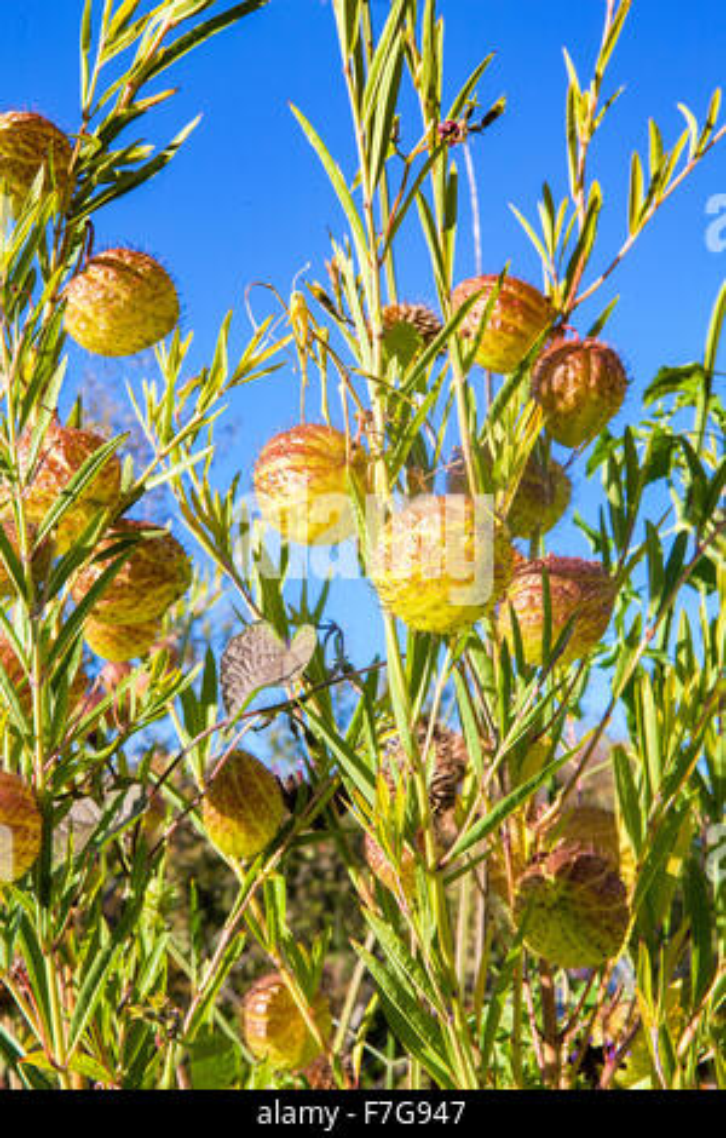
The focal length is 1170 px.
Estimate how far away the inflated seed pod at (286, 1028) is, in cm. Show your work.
Edges: (277, 974), (278, 1068)
Actual size ≈ 5.9 cm
Size in pixels = √((278 - 277)² + (1068 - 974)²) = 94 px
Distance from the camera = focal length · actual size / size in pixels = 1170 · 5.9 / 94 = 73.4 cm
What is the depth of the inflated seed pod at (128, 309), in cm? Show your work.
Edges: (64, 305), (179, 305)
Actual size ≈ 5.7 cm
Size in pixels = 179 - 64 = 115 px
Distance from the camera = focal length · actual size / size in pixels = 1170 · 5.7 / 115 = 58.0 cm
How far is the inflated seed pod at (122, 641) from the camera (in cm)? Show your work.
Edges: (84, 635), (156, 639)
Actual size ≈ 3.9 cm
Size in pixels = √((156 - 84)² + (639 - 635)²) = 72 px
Distance from the camera = focal length · actual size / size in pixels = 1170 · 3.9 / 72 = 63.4 cm
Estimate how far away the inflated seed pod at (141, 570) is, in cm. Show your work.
Edges: (171, 533), (97, 621)
Actual size ≈ 5.7 cm
Size in pixels = √((171 - 97)² + (621 - 533)²) = 115 px
Distance from the camera = focal length · actual size / size in pixels = 1170 · 5.7 / 115 = 58.0 cm
